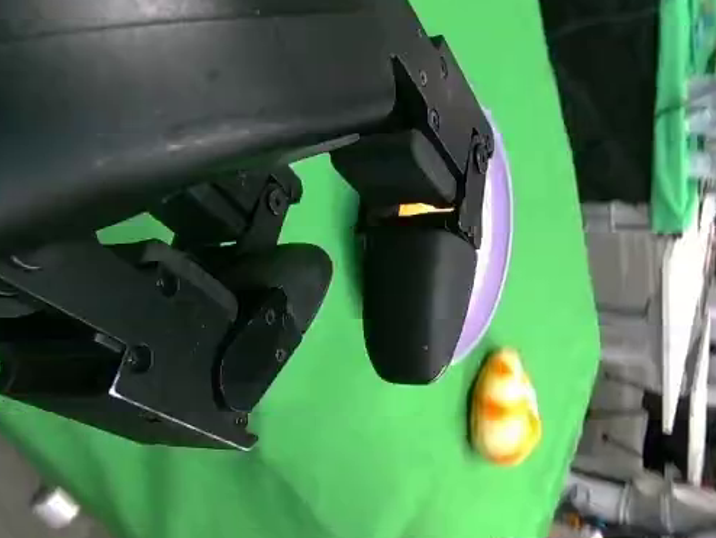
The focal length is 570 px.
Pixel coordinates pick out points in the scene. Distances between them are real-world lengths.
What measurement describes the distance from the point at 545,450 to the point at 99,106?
0.720 metres

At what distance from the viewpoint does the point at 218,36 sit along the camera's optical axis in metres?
0.067

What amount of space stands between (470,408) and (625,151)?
72.9 centimetres

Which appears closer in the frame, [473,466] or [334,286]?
[334,286]

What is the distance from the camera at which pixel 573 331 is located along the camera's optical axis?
75.1 centimetres

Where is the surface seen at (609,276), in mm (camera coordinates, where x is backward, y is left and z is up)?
(-1246, -567, -16)

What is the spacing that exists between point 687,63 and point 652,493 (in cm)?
191.3

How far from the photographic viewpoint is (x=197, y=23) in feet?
0.215

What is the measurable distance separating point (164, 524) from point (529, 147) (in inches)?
18.58

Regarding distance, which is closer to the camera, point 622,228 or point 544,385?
point 544,385

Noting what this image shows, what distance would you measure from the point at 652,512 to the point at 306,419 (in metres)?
2.397

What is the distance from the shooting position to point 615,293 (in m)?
1.279

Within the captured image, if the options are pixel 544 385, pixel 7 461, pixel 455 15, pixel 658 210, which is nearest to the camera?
pixel 455 15

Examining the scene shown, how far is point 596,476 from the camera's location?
95.26 inches

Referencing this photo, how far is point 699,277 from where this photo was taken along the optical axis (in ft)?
5.039

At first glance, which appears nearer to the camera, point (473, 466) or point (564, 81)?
point (473, 466)

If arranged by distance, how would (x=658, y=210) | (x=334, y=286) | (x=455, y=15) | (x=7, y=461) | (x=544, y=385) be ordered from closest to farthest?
(x=334, y=286) → (x=455, y=15) → (x=544, y=385) → (x=7, y=461) → (x=658, y=210)

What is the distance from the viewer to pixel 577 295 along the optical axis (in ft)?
2.493

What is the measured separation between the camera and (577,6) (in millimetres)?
891

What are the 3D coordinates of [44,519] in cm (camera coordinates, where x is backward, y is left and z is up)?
(-87.6, 46.3, -37.4)

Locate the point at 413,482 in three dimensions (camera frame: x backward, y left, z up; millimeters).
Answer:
(-432, -43, -163)

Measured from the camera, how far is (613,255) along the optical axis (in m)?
1.201

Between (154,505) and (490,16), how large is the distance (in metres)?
0.449
